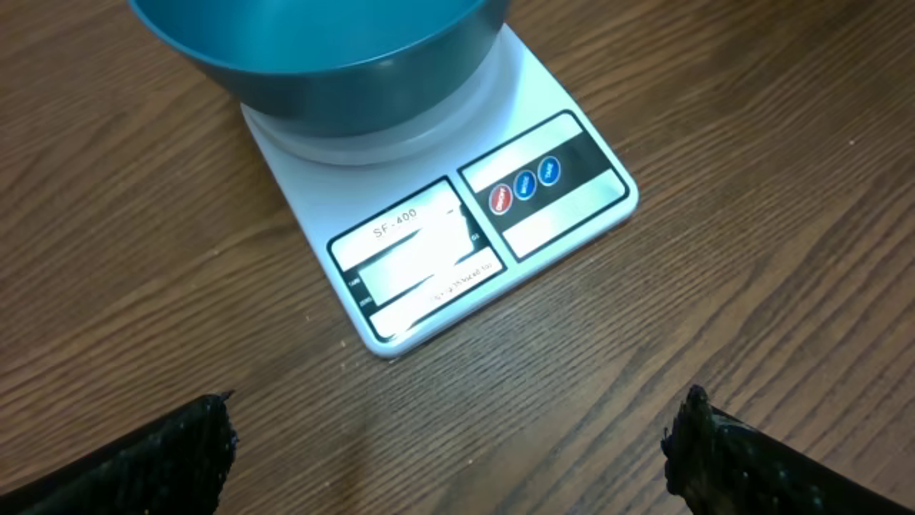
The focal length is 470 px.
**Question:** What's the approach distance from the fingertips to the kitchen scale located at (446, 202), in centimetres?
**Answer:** 14 centimetres

